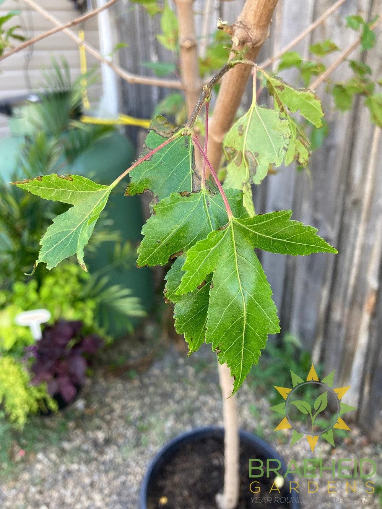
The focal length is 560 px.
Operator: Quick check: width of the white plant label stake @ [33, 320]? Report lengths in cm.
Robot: Approximately 5.2 centimetres.
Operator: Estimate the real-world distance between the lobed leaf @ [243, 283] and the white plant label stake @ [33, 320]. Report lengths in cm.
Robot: Approximately 57.0 centimetres.
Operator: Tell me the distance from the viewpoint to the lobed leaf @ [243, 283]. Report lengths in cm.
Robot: Approximately 41.5 centimetres.
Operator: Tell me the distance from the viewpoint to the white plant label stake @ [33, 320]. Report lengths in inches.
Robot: Approximately 35.3 inches.
